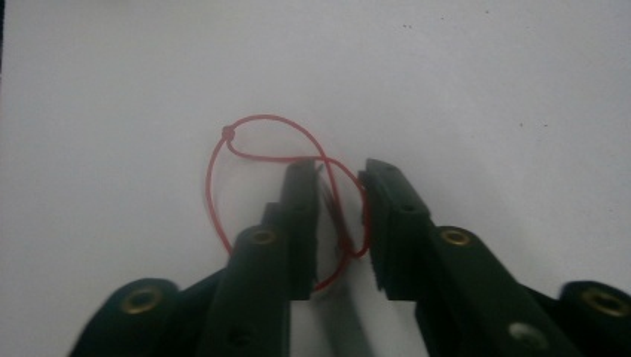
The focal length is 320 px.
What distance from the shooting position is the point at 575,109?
0.442ft

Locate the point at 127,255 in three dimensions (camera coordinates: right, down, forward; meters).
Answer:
(-0.059, 0.024, 0.101)

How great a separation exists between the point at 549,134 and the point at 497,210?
44 millimetres

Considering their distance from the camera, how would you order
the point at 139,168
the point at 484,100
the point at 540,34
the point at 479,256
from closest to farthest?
the point at 479,256 < the point at 139,168 < the point at 484,100 < the point at 540,34

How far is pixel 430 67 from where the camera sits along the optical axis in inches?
5.62

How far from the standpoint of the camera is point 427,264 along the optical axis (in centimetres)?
6.7

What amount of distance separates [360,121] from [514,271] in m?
0.074

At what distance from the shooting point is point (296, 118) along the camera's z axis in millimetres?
127

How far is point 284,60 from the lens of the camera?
0.464 feet

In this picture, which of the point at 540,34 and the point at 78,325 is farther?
the point at 540,34

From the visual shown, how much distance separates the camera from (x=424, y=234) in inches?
2.83

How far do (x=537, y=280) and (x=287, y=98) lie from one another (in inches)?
4.27

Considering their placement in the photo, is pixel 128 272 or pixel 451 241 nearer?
pixel 451 241

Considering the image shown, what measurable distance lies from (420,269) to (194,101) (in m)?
0.106

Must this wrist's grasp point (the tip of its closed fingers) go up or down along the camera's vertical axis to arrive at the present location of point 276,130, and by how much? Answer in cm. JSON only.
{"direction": "up", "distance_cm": 2.5}

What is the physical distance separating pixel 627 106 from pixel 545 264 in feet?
0.288

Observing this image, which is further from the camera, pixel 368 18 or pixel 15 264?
pixel 368 18

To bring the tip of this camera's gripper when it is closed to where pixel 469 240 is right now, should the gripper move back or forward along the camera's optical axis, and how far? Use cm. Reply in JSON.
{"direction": "back", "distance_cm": 4.4}

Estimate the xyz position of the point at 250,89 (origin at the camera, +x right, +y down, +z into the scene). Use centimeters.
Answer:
(-2.6, -3.6, 13.3)

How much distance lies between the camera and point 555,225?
11.1 centimetres

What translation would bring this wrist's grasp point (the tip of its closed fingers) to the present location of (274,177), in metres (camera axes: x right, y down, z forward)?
(-0.023, -0.007, 0.003)

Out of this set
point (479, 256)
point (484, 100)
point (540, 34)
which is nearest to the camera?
point (479, 256)

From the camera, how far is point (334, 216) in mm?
109

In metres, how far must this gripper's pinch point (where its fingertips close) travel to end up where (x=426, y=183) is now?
0.032

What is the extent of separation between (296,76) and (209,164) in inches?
2.09

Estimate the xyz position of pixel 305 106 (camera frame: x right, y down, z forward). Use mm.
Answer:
(-4, -29, 130)

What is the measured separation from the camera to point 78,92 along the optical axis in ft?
0.425
